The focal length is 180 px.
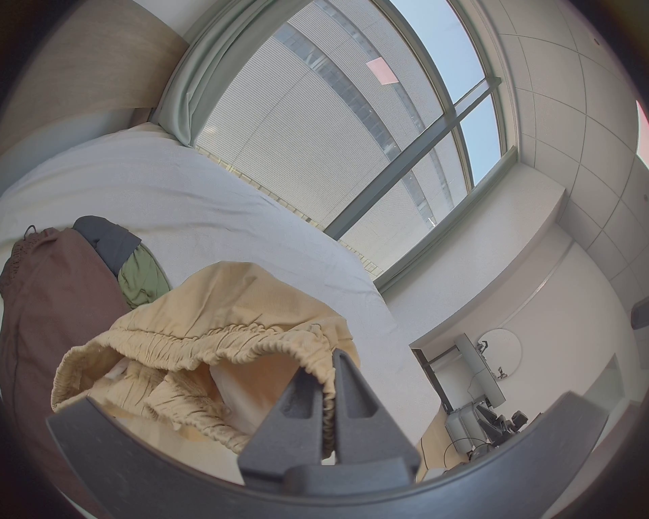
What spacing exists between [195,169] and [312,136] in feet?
2.577

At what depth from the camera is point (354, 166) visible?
51.63 inches

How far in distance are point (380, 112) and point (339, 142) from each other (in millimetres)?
408

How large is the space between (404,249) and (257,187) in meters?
1.752

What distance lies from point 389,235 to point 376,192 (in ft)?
1.916

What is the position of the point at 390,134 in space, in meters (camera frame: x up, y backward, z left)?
(1.021, -1.196, -0.537)

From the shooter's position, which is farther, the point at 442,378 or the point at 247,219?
the point at 442,378

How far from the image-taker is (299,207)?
1.413 m

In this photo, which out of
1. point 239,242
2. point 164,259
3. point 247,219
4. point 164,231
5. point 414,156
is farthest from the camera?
point 414,156

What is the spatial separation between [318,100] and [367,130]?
438 mm

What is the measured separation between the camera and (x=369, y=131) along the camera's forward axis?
114.1 cm

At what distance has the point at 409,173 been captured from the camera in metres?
1.393

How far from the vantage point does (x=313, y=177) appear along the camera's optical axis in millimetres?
1273

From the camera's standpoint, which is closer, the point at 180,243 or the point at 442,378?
the point at 180,243

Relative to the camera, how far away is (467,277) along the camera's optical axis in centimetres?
157.8

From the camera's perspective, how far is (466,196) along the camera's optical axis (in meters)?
1.651

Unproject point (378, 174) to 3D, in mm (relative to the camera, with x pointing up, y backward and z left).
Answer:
(754, -1420, -479)

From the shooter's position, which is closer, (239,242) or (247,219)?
(239,242)

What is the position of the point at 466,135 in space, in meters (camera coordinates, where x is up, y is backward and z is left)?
(1.263, -1.226, -1.439)

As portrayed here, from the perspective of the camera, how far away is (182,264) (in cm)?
34.7

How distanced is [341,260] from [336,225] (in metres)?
0.438

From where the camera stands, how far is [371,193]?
1418 millimetres

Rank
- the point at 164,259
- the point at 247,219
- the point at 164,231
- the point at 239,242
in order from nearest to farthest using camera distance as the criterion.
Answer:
the point at 164,259 < the point at 164,231 < the point at 239,242 < the point at 247,219
